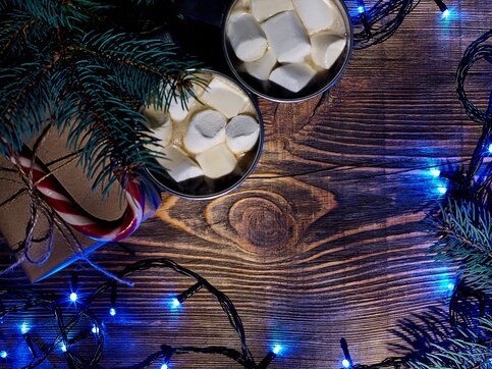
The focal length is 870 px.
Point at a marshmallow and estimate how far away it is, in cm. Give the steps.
Location: (287, 37)
Edge pixels: (275, 16), (301, 61)
Apparent size = √((301 − 275)² + (61 − 16)²) = 52 px
Actual size ≈ 3.5 cm
Distance from the camera = focal length × actual size / apparent size = 870 × 3.5 / 52 = 58.6 cm
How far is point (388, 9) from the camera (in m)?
0.628
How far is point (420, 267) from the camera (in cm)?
63.9
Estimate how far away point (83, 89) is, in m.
0.491
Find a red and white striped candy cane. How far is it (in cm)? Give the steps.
Location: (83, 215)
Edge pixels: (11, 161), (139, 224)
Apparent size = √((139 − 11)² + (224 − 161)²) = 143 px
Actual size ≈ 9.4 cm
Distance from the camera = focal length × actual size / apparent size = 870 × 9.4 / 143 = 57.2 cm
